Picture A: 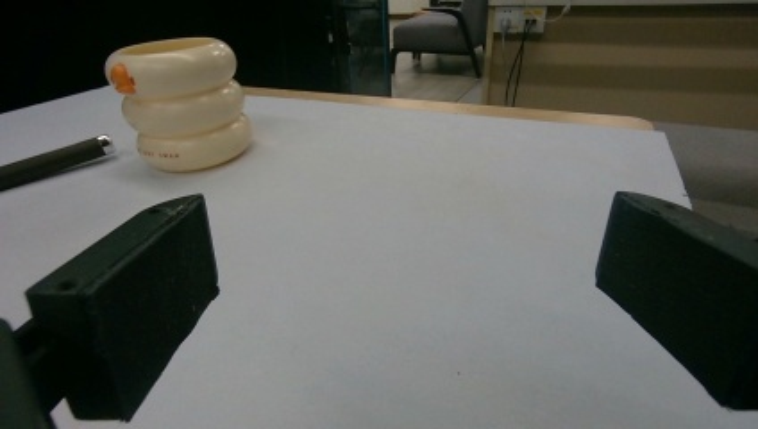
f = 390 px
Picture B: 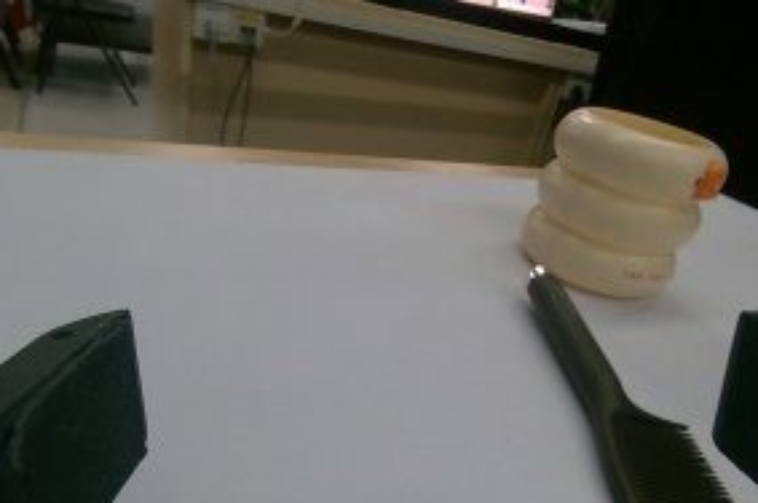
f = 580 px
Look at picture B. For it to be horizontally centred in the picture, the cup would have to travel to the left.
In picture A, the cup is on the left.
